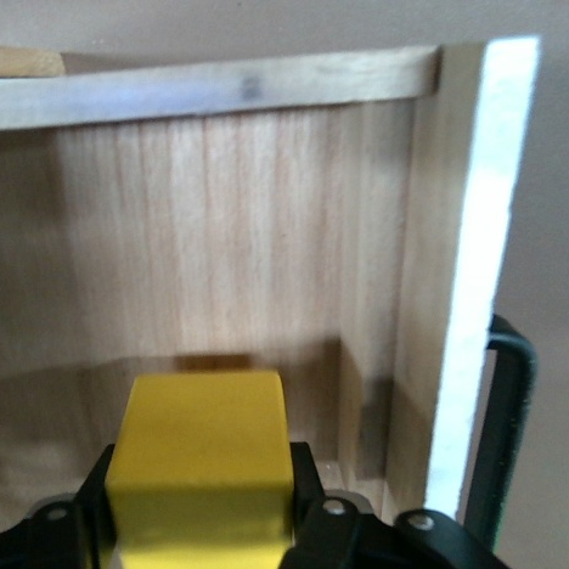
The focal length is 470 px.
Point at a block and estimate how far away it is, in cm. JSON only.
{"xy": [201, 462], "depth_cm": 12.7}
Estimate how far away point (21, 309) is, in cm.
15.9
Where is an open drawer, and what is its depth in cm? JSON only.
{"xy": [213, 269], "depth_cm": 15.3}
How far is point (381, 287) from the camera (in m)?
0.135
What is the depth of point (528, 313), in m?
0.300
